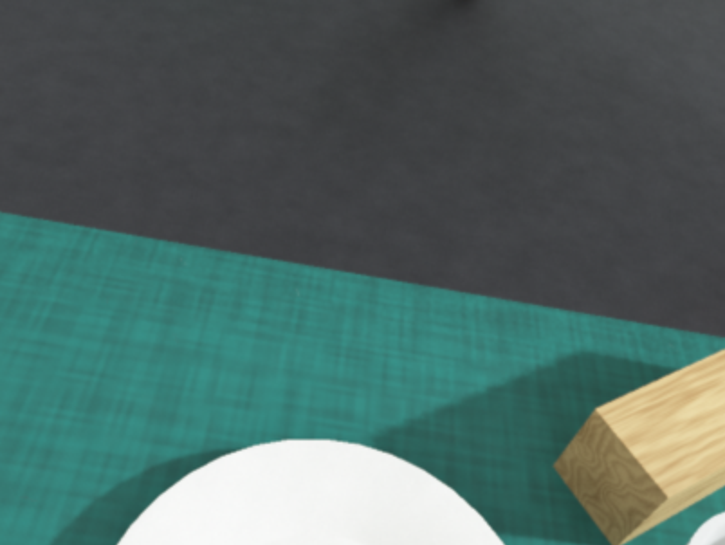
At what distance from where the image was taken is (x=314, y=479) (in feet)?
1.01

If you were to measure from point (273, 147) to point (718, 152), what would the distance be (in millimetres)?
1035

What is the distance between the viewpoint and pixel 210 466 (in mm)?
301

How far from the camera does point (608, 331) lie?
41.5 cm

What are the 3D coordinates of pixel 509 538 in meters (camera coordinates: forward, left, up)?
(0.320, -0.063, -0.114)

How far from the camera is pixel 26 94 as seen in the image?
1.45 meters

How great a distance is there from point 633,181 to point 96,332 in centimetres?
145.9

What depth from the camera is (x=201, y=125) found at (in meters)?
1.48

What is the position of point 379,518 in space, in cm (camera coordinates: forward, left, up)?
(30.6, -0.7, -10.1)

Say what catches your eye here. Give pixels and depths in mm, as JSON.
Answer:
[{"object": "block", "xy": [698, 430], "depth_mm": 316}]

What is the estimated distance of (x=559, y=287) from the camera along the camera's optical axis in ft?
4.42

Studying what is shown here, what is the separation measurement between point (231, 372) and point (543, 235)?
3.825 feet

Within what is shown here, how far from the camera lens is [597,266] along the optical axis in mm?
1405

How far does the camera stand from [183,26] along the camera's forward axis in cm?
171.6
